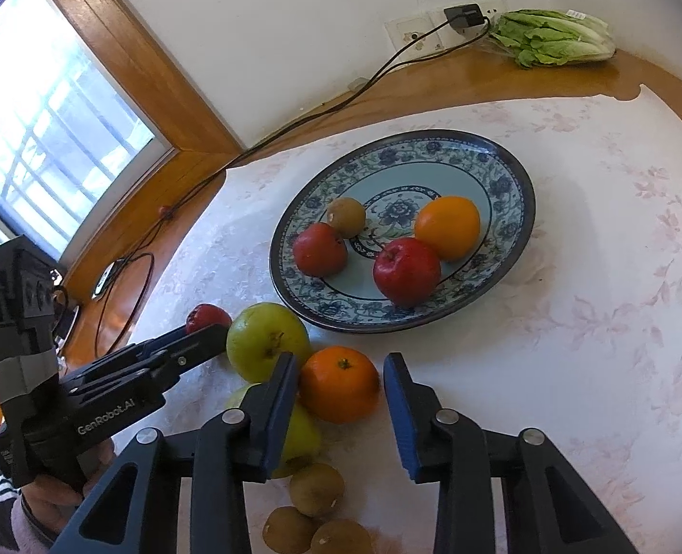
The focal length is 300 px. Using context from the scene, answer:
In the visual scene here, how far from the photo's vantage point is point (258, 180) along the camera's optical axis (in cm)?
35.1

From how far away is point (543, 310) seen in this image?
4.55 inches

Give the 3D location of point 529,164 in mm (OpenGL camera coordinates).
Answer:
(135, 82, -169)

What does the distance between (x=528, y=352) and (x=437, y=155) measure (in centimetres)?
16.0

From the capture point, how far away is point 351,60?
414mm

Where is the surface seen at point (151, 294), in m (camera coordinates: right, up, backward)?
(-0.241, -0.020, -0.320)

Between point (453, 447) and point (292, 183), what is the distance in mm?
290

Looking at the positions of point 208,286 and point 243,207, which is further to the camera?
point 243,207

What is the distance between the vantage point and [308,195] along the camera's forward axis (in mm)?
235

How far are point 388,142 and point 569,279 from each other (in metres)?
0.177

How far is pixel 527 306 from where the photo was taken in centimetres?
12.1

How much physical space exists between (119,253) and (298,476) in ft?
2.296

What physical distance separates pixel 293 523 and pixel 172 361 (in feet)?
0.343

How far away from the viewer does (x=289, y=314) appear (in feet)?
0.472

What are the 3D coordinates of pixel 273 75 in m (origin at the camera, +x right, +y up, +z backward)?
(-0.115, 0.346, -0.411)

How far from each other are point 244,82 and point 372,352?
1.604ft

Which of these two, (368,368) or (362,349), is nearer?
(368,368)

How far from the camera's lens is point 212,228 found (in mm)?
330

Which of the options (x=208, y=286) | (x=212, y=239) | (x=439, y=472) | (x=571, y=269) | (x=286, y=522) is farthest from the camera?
(x=212, y=239)

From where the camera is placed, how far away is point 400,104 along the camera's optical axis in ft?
1.077

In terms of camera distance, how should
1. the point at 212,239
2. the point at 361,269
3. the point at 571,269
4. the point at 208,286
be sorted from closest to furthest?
the point at 571,269, the point at 361,269, the point at 208,286, the point at 212,239

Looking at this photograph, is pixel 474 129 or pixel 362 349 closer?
pixel 362 349

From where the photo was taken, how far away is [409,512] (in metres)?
0.092
